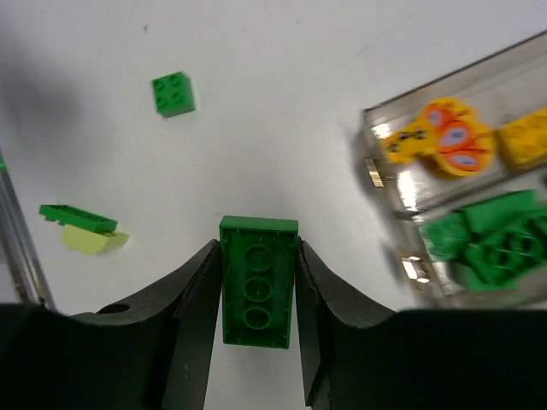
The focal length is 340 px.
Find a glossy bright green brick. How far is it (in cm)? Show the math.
Position in the image: (173, 94)
Endpoints: (155, 98), (191, 91)
Size in pixels = sqrt((191 - 155)**2 + (98 - 91)**2) = 37 px
Actual size ~ 3.3 cm
Distance from the camera = focal length * actual size / size in pixels = 340 * 3.3 / 37 = 30.3 cm
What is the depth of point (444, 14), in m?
0.277
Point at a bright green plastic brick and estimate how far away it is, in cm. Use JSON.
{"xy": [259, 245], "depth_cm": 14.0}
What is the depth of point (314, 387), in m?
0.082
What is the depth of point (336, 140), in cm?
29.5
